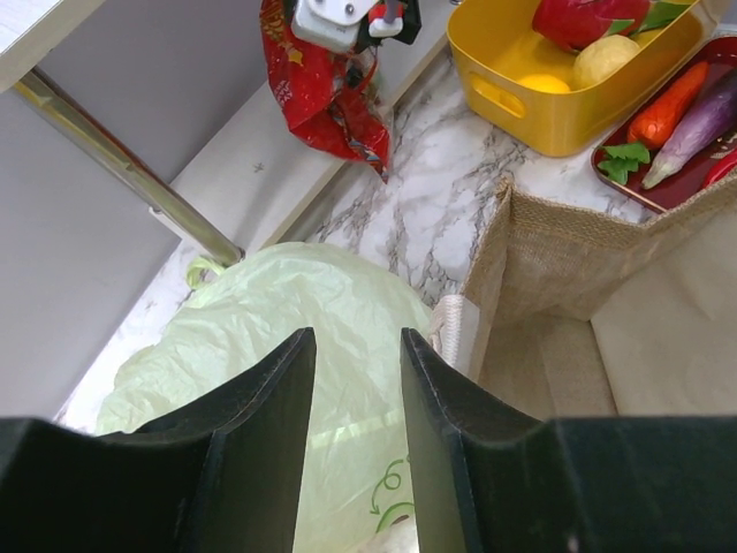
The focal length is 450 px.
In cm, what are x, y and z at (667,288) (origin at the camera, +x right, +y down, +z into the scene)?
(23.0, 0.5, 34.8)

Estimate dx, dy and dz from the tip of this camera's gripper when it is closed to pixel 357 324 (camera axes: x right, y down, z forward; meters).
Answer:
(-0.006, 0.018, 0.243)

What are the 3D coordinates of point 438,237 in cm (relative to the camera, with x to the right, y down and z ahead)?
(7.9, -5.2, 53.4)

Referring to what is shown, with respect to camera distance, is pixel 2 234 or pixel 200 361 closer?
pixel 200 361

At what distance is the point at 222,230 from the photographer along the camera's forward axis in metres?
0.550

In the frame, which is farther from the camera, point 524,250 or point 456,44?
point 456,44

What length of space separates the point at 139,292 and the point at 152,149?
0.200m

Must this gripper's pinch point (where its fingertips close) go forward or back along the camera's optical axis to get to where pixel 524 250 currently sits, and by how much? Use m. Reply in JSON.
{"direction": "forward", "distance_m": 0.124}

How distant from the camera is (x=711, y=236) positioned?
0.892 feet

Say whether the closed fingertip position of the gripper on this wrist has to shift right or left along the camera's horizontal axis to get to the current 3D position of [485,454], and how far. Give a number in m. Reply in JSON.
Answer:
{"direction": "right", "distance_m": 0.017}

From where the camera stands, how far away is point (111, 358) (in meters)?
0.600

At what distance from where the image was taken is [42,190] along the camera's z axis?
0.489 metres

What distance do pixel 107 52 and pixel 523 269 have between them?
50.3cm

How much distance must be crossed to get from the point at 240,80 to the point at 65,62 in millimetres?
225

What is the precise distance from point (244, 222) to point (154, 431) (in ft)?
1.643

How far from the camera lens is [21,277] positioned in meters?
0.502

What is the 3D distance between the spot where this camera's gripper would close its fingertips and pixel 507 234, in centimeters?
14.5

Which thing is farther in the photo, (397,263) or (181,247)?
(181,247)

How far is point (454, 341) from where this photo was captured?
21.0 centimetres

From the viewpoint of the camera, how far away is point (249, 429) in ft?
0.248

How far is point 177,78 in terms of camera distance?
568 mm

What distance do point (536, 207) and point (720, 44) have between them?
0.490 m

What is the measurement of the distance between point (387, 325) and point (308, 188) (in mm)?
227

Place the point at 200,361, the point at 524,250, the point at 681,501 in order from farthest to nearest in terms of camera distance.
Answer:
the point at 200,361 → the point at 524,250 → the point at 681,501

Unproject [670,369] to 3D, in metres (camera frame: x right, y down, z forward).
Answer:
(0.236, 0.069, 0.353)

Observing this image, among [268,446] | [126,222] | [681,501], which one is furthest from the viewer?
[126,222]

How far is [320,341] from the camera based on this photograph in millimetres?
378
